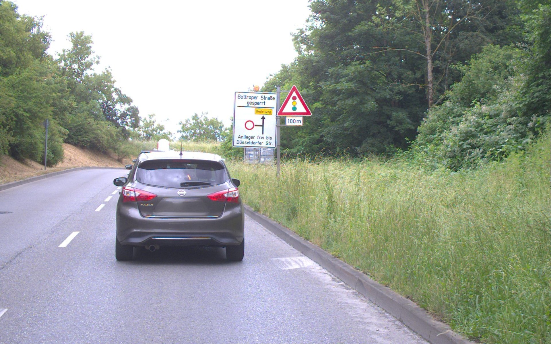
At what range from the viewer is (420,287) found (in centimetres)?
933

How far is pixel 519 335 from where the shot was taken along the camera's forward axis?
21.7 ft

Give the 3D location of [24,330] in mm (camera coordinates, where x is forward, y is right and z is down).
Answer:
(8464, -2141, 1383)

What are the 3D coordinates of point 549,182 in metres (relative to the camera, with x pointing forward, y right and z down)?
(13.34, 3.75, 0.18)

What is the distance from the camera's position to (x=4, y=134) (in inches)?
1682

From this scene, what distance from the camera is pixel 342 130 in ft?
146

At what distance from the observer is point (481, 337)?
6.59 meters

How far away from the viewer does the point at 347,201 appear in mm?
14715

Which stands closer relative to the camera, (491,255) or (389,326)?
(491,255)

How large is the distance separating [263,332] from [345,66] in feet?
132

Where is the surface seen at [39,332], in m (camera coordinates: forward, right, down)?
(8.33, -1.99, 1.38)

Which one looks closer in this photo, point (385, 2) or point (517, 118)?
point (517, 118)

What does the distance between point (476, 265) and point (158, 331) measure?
2727 millimetres

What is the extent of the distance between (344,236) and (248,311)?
417 centimetres

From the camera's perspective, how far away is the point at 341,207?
47.3 ft

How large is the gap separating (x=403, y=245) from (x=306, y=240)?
522 centimetres

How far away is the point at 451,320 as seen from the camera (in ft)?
26.1

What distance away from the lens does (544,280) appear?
6777 millimetres

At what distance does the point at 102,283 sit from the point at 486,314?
199 inches

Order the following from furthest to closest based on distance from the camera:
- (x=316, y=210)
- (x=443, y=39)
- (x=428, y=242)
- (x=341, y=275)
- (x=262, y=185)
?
1. (x=443, y=39)
2. (x=262, y=185)
3. (x=316, y=210)
4. (x=341, y=275)
5. (x=428, y=242)

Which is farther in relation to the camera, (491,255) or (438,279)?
(438,279)

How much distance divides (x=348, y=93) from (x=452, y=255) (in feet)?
120

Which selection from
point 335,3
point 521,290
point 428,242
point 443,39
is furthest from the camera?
point 443,39
